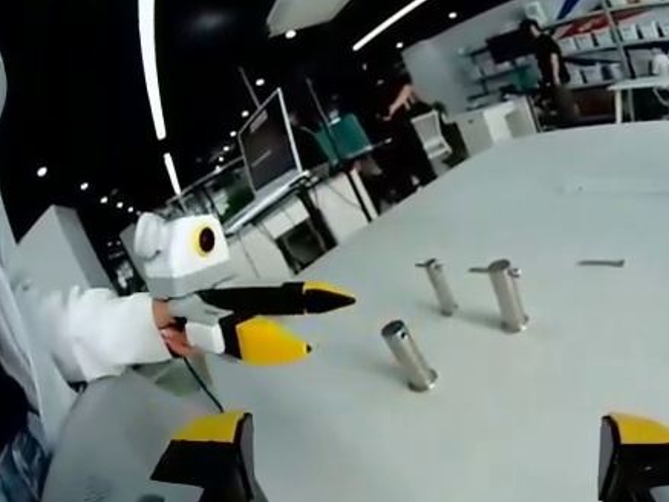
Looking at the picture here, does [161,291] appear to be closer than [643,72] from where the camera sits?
Yes

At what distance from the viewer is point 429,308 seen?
34.5 centimetres

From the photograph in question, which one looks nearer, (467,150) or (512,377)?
(512,377)

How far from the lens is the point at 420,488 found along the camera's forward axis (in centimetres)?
16.3

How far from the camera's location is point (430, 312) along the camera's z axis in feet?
1.10

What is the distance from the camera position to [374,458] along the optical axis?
0.20 meters

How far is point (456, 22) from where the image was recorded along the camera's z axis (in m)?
4.44

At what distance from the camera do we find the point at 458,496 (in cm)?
14.4

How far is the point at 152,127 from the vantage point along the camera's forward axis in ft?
12.81

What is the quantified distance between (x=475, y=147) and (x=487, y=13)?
10.643ft

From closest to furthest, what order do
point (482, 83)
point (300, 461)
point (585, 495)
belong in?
1. point (585, 495)
2. point (300, 461)
3. point (482, 83)

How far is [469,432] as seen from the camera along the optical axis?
7.21 inches

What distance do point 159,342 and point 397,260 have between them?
368mm

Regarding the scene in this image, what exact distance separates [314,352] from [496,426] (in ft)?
0.81

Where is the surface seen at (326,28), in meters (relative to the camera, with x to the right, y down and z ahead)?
(-0.305, -3.114, 3.799)

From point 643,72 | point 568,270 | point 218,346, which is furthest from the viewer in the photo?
point 643,72

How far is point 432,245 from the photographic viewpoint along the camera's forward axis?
19.40 inches

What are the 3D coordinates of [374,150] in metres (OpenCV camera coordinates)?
(0.235, -0.646, 2.010)

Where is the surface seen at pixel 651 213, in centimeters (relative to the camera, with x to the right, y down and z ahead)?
(38.3, -5.8, 25.6)

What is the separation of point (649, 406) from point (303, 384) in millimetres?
323

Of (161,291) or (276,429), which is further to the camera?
(276,429)

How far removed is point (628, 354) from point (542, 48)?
4.38 metres

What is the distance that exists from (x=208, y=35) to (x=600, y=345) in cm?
403.4
